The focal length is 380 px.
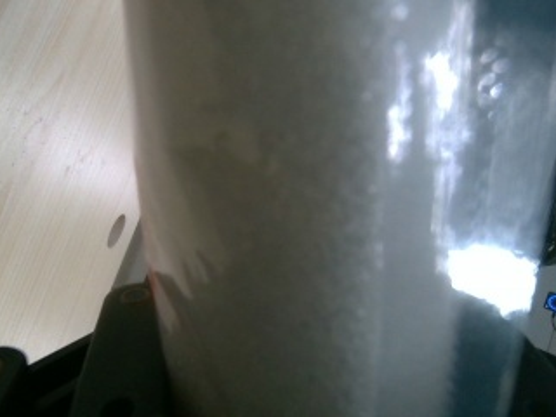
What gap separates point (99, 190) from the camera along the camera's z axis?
43.2 cm

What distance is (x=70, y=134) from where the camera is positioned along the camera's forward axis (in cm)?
31.9

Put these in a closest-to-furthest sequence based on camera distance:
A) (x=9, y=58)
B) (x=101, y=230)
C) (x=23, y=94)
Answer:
(x=9, y=58), (x=23, y=94), (x=101, y=230)

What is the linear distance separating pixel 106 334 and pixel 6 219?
10.71 inches

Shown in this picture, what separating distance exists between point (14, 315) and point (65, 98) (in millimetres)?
208

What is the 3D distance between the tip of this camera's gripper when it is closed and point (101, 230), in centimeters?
44.0

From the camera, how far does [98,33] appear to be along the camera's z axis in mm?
307

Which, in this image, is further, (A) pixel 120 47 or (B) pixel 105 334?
(A) pixel 120 47

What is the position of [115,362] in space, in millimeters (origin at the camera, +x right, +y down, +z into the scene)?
(-25, 24, 56)

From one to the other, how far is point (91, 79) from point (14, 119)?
10.0 centimetres

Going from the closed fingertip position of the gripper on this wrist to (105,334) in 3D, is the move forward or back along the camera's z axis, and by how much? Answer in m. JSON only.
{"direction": "back", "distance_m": 0.050}

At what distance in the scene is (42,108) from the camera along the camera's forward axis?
0.266 meters

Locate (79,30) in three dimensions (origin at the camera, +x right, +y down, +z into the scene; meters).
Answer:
(-0.154, -0.138, 0.277)

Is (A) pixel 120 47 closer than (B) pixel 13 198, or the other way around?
(B) pixel 13 198

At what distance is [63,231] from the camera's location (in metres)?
0.373

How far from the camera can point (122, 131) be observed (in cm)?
43.5

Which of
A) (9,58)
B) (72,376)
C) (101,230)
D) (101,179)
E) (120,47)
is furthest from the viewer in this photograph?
(101,230)

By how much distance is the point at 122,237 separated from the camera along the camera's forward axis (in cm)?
59.5

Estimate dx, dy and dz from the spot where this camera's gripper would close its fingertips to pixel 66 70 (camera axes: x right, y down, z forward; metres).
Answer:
(-0.163, -0.115, 0.167)

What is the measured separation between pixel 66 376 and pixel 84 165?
35.4cm

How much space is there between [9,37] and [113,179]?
10.47 inches

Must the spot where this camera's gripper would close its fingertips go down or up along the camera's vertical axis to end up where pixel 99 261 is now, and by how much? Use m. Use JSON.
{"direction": "down", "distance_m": 0.071}

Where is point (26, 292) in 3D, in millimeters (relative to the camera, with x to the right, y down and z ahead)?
(-242, 82, 340)

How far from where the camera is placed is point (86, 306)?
21.06 inches

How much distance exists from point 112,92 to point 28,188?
139mm

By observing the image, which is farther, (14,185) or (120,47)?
(120,47)

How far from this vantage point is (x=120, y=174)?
484 millimetres
